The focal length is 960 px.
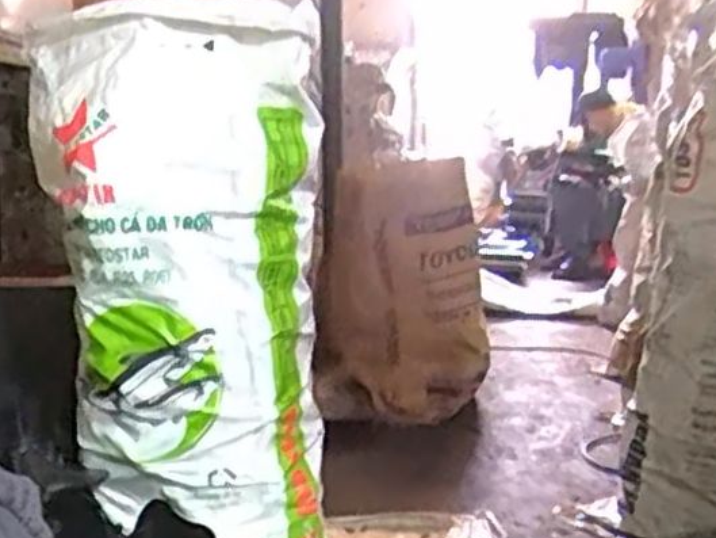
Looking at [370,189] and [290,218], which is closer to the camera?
[290,218]

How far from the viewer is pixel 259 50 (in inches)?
52.87

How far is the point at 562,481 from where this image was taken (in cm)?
190.0

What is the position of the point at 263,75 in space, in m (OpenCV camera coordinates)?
(-0.131, -0.268, 1.346)

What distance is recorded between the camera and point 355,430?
6.992 ft

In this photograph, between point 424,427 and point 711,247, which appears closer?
point 711,247

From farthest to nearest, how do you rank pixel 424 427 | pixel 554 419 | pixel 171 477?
pixel 554 419 > pixel 424 427 > pixel 171 477

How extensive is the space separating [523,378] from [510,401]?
1.037ft

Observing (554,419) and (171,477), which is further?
(554,419)

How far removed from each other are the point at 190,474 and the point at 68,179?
1.484ft

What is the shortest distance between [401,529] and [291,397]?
15.21 inches

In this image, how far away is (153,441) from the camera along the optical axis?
134.6cm

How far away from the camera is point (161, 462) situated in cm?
134.4

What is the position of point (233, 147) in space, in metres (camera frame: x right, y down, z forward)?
(-0.174, -0.170, 1.353)

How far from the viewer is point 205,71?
1351mm

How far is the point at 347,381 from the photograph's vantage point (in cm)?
220.0

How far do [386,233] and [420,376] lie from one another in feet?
1.248

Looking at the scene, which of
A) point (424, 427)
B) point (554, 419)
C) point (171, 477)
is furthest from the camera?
point (554, 419)

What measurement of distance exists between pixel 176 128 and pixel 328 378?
99.0 cm

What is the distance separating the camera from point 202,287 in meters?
1.326

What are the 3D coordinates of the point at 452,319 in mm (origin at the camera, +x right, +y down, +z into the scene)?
(226, 120, 2284)

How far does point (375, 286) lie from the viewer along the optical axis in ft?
7.681

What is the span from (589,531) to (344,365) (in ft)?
2.468
